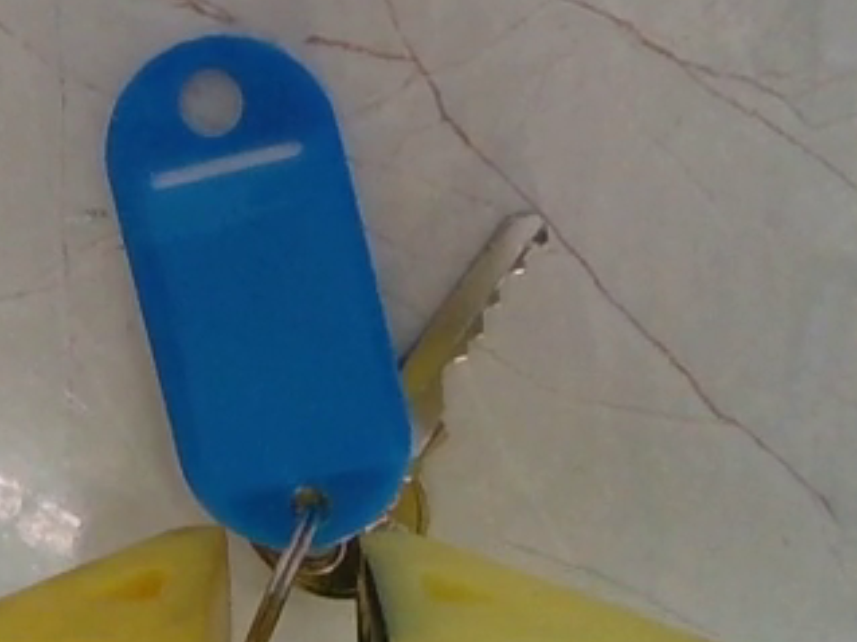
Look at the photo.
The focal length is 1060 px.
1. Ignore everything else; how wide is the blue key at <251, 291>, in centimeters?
2.1 centimeters
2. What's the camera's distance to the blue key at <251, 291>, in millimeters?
94 millimeters
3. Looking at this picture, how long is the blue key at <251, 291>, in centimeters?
4.7 centimeters
